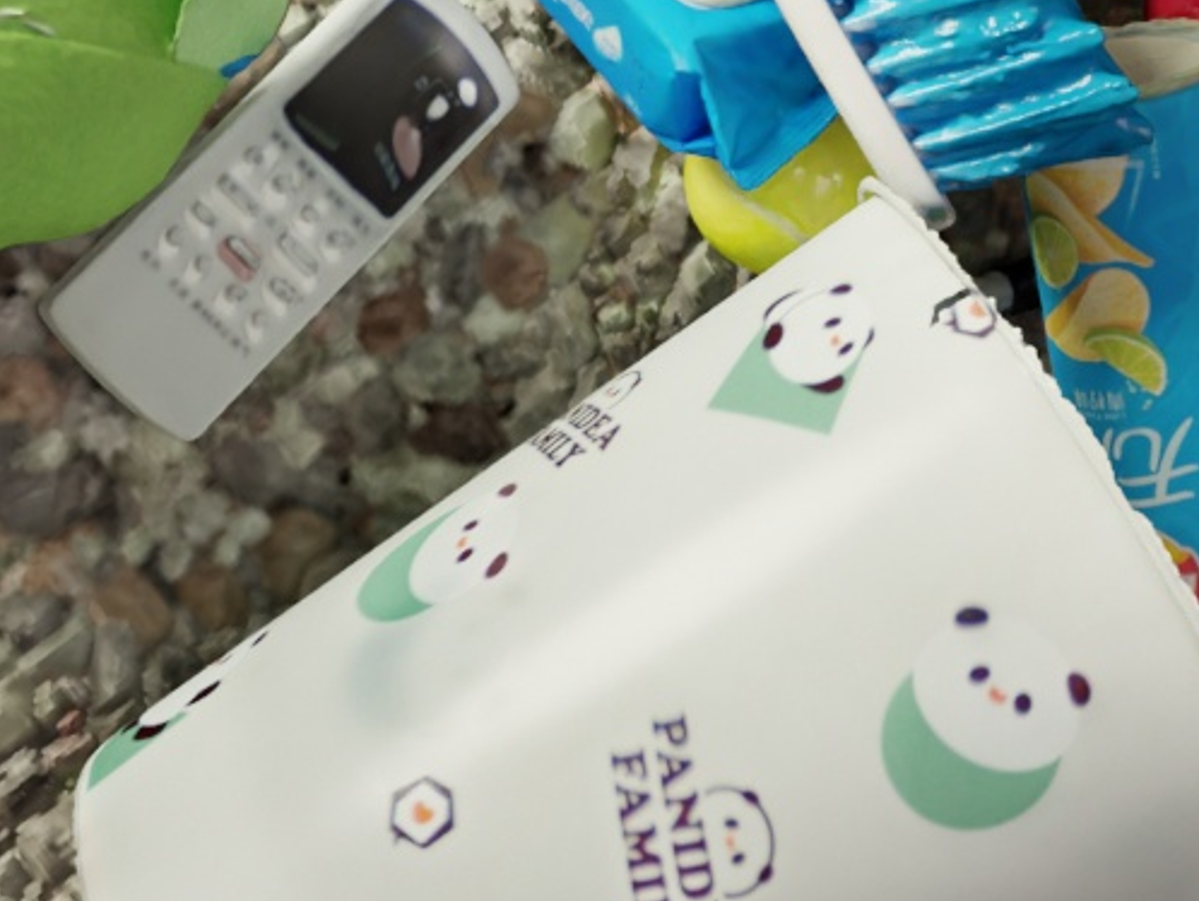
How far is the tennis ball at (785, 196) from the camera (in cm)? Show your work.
Opposite edges: (689, 214), (873, 172)
Real span ≈ 5.9 cm
Span in pixels = sqrt((873 - 689)^2 + (214 - 172)^2) = 189 px
Focal length ≈ 2210 px
Distance = focal length * real span / span in pixels = 2210 * 5.9 / 189 = 69.0 cm
